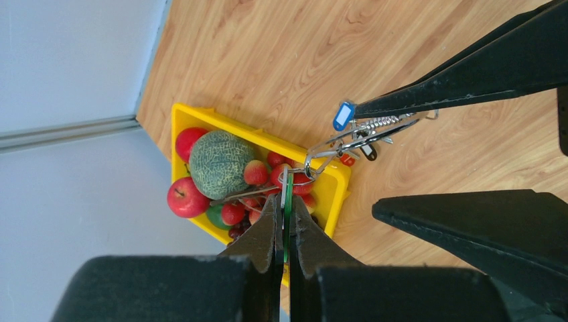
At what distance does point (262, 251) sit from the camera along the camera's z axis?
3.02 inches

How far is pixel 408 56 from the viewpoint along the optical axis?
1.184 feet

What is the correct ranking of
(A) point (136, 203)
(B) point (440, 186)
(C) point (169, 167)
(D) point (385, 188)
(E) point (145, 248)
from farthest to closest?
(C) point (169, 167) > (A) point (136, 203) > (E) point (145, 248) > (D) point (385, 188) > (B) point (440, 186)

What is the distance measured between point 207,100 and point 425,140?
0.41 m

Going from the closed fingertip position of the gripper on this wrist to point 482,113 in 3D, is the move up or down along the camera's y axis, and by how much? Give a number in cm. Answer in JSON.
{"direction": "up", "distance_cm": 7.6}

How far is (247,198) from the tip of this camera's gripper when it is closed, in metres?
0.33

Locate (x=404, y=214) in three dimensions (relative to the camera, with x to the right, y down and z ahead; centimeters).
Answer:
(5.1, 2.2, 12.7)

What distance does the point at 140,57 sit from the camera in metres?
0.65

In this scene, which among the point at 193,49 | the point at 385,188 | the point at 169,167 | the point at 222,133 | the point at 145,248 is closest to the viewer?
the point at 385,188

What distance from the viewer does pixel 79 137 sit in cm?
67.7

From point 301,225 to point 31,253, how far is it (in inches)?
24.40

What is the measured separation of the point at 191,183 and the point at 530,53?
51.2 cm

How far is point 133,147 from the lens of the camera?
2.453 ft

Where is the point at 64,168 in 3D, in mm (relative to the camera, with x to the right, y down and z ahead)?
(-488, 9, 622)

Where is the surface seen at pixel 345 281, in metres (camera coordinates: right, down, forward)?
(0.006, 0.013, 0.032)

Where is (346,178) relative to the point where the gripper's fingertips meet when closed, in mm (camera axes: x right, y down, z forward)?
(80, 2, 249)

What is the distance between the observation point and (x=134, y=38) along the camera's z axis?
23.74 inches

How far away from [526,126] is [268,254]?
365 mm

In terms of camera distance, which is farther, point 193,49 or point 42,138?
point 42,138

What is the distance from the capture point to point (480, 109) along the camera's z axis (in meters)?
0.33

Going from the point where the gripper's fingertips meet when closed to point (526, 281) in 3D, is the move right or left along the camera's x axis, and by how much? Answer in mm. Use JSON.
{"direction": "right", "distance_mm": 75}

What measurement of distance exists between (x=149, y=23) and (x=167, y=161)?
1.106 ft

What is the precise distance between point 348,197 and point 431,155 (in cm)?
14.2

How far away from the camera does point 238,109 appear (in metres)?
0.54

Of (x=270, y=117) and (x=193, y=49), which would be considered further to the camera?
(x=193, y=49)

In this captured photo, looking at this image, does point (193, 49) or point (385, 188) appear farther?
point (193, 49)

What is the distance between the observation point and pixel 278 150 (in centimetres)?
43.6
